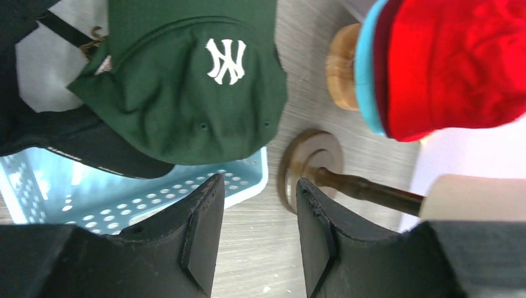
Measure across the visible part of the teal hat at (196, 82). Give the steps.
Real span ≈ 19.2 cm
Edges: (73, 82), (285, 82)
Span in pixels = 285 − 73 = 212 px
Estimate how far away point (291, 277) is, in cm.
49.7
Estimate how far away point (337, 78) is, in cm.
45.4
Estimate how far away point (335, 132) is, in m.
0.504
